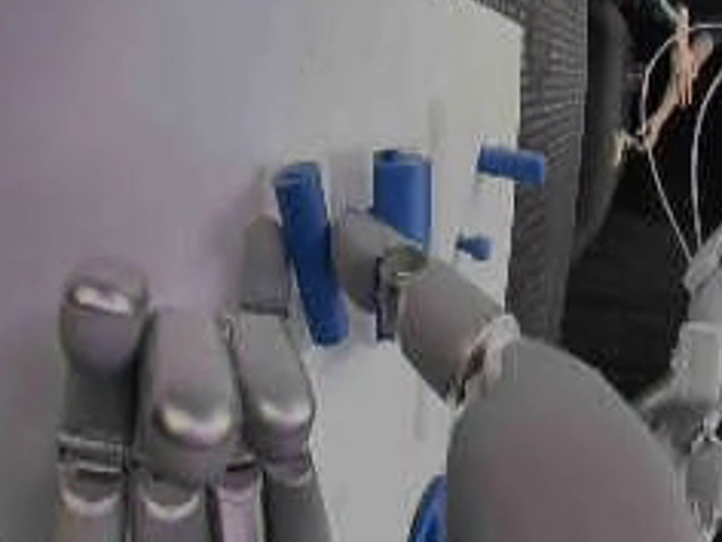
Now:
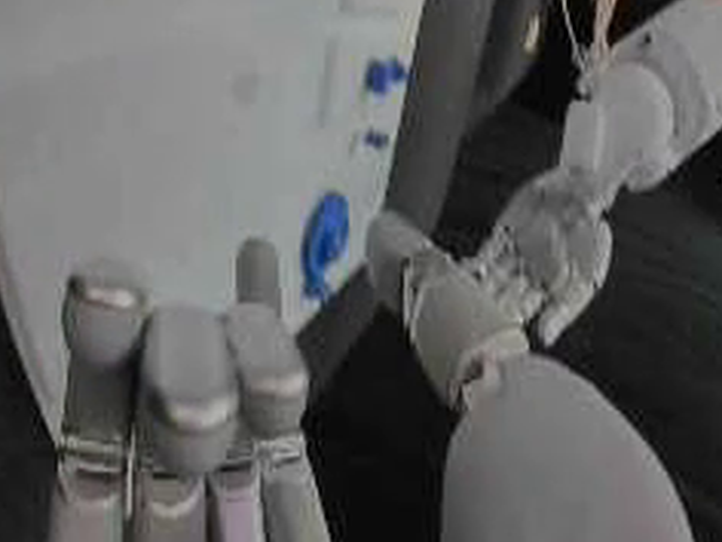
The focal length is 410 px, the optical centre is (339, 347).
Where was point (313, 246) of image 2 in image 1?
[420, 535]
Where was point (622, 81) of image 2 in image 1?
out of view
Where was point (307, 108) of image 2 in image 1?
[402, 438]
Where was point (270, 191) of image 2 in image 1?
[371, 526]
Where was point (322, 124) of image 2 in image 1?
[419, 437]
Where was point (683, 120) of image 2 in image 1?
out of view
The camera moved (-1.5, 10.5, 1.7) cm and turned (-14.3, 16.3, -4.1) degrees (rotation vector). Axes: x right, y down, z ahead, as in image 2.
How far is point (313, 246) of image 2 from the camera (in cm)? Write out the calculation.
Same point in image 1: (420, 535)
Lens distortion: too large to triangulate
Estimated depth: about 31.7 cm
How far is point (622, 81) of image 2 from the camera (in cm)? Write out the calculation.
Same point in image 1: out of view, so can't triangulate
Estimated depth: about 30.1 cm
